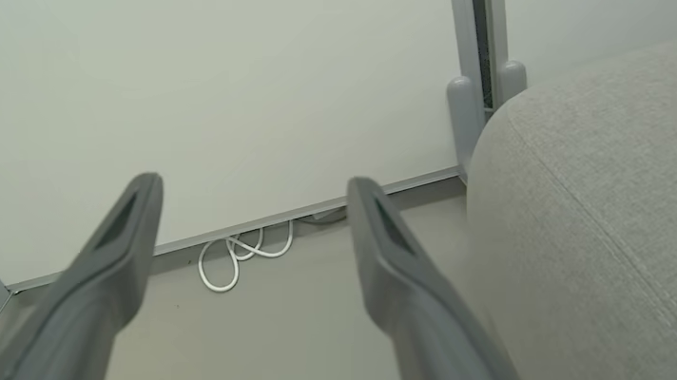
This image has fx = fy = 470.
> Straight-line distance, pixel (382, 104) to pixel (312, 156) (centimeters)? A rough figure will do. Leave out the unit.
14
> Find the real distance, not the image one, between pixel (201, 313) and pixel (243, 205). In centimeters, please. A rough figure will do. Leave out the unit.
21
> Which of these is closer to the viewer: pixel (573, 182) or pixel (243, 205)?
pixel (573, 182)
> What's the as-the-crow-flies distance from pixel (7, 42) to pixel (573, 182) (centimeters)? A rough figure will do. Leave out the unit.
74
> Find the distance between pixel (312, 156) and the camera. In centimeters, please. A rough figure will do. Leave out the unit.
80
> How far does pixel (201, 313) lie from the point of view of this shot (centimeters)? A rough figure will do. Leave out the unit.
80
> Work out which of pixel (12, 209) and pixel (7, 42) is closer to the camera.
pixel (7, 42)
